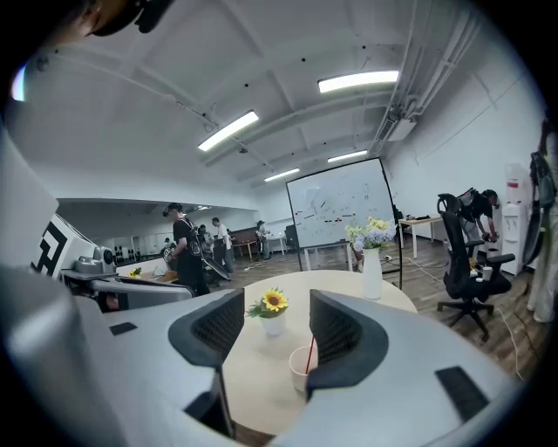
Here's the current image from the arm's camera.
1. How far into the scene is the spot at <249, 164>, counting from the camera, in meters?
4.00 metres, roughly.
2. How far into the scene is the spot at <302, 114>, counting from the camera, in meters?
2.36 metres, roughly.
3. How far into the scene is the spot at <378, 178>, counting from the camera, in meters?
1.20 metres, roughly.
